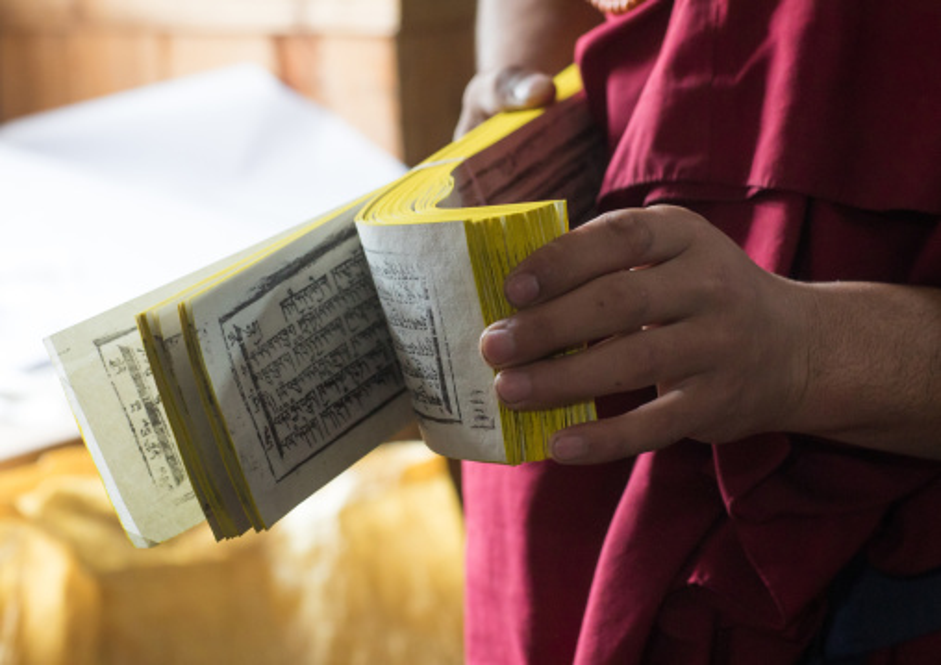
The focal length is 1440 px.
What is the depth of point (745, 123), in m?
0.764
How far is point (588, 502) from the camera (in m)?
0.850
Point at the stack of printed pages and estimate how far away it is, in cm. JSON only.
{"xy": [330, 336], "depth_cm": 71.0}
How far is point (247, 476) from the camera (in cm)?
67.4
